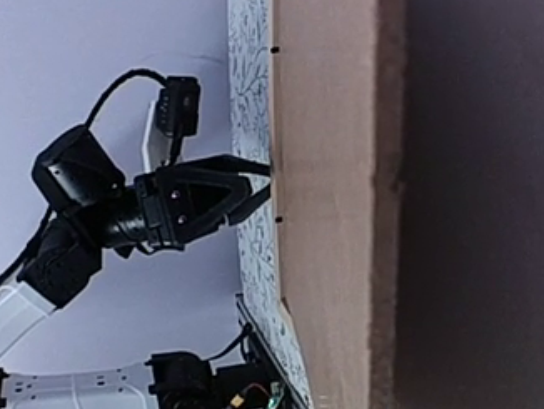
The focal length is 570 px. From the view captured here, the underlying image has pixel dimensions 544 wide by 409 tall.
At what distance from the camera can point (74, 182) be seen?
0.514 meters

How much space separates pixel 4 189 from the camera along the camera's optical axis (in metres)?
0.796

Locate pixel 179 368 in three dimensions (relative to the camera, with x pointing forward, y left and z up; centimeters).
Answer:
(68.3, 11.8, -20.1)

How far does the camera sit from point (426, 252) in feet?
0.824

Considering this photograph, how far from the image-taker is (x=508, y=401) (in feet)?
0.626

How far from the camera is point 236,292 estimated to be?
92.1cm

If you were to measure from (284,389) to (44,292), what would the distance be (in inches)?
11.16

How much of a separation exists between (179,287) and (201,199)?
43.6 cm

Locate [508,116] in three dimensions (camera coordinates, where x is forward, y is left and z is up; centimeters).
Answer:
(17.8, -7.9, 3.0)

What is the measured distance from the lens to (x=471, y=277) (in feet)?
0.699

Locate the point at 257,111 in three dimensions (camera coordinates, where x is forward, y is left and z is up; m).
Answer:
(0.628, 0.016, 0.103)

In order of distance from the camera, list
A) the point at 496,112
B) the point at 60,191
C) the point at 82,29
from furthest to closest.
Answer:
the point at 82,29
the point at 60,191
the point at 496,112

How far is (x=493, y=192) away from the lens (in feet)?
0.631

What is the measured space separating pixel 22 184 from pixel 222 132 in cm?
31.6

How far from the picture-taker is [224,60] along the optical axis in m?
0.844

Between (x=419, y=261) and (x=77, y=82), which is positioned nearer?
(x=419, y=261)

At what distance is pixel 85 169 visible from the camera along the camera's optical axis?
51.3 cm

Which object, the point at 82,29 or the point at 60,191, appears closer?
the point at 60,191

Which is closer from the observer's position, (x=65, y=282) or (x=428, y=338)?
(x=428, y=338)

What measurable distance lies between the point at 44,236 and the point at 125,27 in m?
0.387

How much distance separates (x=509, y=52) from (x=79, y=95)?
73.6 cm

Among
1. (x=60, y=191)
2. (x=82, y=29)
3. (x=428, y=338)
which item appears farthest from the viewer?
(x=82, y=29)

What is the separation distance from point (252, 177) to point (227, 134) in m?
0.258
